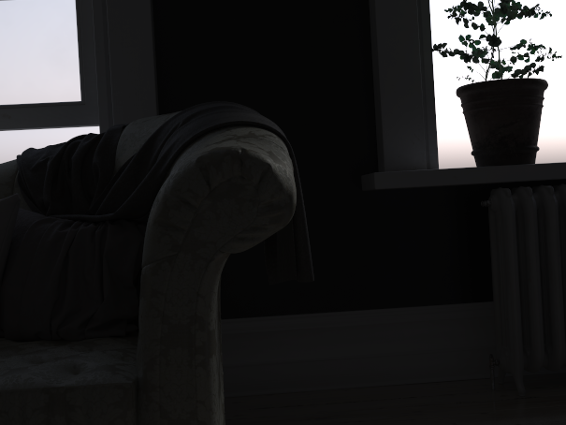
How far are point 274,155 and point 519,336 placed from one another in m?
1.70

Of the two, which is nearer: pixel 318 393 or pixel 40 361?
pixel 40 361

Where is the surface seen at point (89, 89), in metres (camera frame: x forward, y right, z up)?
(3.46, -0.81, 0.51)

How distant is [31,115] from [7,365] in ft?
5.45

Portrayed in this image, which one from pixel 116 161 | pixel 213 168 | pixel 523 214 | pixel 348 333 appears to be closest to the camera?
pixel 213 168

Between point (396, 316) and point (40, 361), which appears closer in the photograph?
point (40, 361)

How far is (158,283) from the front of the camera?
74.3 inches

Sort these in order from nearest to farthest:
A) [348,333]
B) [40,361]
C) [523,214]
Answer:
[40,361], [523,214], [348,333]

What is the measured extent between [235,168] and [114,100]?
1662 millimetres

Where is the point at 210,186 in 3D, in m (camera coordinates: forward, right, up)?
(1.89, -0.17, 0.06)

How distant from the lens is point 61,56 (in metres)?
3.48

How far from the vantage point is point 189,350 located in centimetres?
188

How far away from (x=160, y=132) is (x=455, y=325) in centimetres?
172

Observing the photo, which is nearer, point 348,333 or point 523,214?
point 523,214

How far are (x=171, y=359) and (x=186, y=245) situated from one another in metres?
0.26

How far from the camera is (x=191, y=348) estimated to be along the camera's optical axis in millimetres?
1883

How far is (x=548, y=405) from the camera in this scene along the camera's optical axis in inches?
122

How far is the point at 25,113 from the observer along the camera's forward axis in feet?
11.3

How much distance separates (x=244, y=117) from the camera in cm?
230

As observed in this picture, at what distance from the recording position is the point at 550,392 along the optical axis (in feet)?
10.8

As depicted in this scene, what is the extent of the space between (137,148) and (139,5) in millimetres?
1008

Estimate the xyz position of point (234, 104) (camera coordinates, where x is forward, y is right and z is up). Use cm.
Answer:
(257, -15, 34)

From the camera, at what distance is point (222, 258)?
1899 mm
